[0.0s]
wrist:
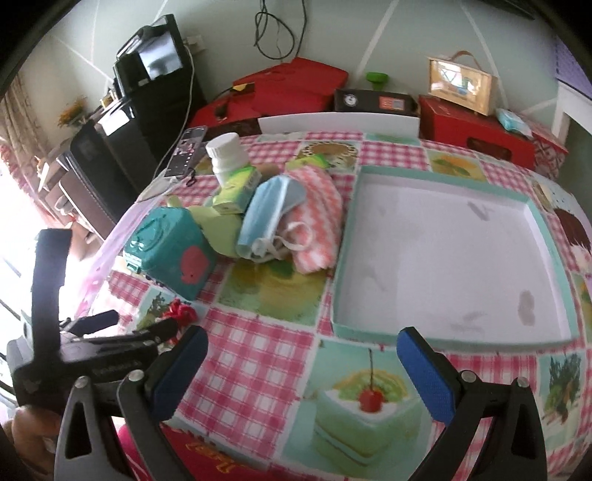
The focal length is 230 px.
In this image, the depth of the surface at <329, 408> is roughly 15.5 centimetres.
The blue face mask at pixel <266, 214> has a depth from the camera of 23.0 centimetres.
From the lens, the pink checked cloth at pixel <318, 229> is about 21.5 centimetres away.
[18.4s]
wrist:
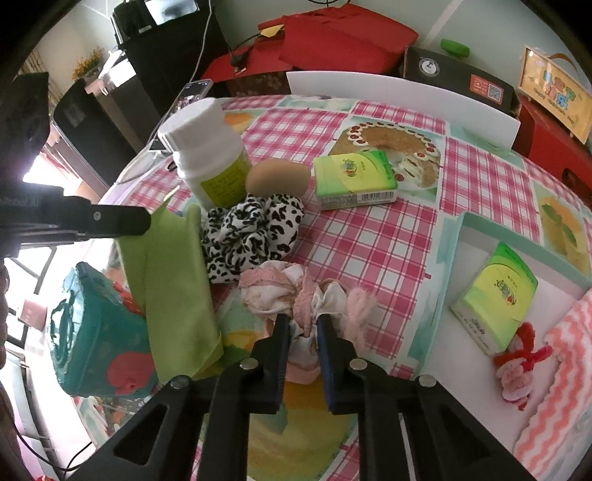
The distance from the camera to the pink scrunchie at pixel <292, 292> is 13.1 centimetres.
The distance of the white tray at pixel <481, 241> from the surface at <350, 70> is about 32.9 centimetres.
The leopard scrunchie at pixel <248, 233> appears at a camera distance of 14.5 centimetres.
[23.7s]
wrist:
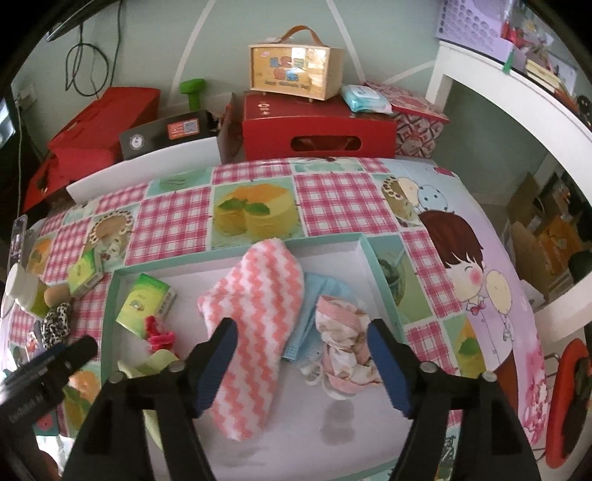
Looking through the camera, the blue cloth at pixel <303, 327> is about 18.4 centimetres away.
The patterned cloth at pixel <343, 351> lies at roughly 16.4 centimetres from the camera.
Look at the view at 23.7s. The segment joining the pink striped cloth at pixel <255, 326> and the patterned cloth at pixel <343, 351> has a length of 7.2 centimetres.
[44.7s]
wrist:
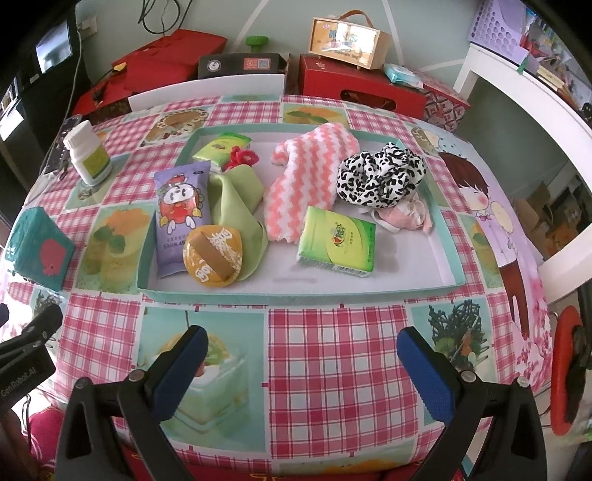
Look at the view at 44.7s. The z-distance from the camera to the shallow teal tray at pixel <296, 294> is 15.9 centimetres.
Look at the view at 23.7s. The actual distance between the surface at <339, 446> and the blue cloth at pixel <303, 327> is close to 11.8 centimetres.
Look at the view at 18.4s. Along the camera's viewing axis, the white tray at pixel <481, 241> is 12.9 centimetres out.
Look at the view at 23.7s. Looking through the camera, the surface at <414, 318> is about 21.9 centimetres away.
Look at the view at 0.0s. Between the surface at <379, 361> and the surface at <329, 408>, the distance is 5.7 centimetres.
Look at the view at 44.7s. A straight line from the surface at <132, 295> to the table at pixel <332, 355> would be 19.2 centimetres long.
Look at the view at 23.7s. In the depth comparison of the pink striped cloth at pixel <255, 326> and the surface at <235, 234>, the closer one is the pink striped cloth at pixel <255, 326>.
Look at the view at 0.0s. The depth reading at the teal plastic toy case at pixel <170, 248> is 19.4 centimetres.
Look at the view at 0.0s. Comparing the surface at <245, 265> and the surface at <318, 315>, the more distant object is the surface at <245, 265>.
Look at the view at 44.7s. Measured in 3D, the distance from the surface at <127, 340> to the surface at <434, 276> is 30.6 centimetres.
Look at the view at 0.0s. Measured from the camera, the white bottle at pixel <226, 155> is 28.3 centimetres away.
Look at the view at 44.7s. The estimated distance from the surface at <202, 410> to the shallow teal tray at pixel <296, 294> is 11.9 centimetres.
